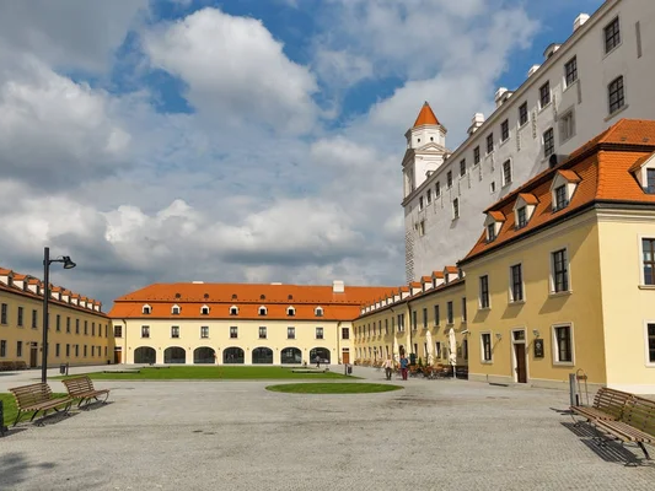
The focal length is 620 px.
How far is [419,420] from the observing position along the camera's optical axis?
14221mm

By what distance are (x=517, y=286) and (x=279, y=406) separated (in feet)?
46.2

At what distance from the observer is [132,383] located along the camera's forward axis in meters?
29.4

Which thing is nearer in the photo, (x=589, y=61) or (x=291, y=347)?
(x=589, y=61)

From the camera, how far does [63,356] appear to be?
61.7 m

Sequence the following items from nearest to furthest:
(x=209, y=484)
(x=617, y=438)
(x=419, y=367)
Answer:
(x=209, y=484), (x=617, y=438), (x=419, y=367)

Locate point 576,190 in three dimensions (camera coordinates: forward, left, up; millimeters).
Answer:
(23143, -9211, 2021)

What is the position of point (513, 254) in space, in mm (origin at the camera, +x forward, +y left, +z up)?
(27524, -8169, -406)

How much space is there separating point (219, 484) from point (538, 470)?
14.8 ft

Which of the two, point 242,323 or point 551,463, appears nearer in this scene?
point 551,463

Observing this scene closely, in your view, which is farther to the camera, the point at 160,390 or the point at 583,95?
the point at 583,95

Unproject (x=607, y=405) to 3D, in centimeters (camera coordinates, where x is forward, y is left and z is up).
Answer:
(1238, -553, -316)

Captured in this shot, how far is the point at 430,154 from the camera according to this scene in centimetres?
6378

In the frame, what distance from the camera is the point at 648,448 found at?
10.6m

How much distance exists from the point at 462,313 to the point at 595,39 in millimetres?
16386

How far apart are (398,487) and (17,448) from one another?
22.7 feet

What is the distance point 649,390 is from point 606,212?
601 centimetres

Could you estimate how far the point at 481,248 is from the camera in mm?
31846

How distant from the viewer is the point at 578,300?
883 inches

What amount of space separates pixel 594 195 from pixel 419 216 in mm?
40122

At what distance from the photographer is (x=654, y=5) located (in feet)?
92.0

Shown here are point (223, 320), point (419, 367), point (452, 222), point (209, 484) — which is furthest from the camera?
point (223, 320)

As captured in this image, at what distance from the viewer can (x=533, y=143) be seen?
3896 centimetres
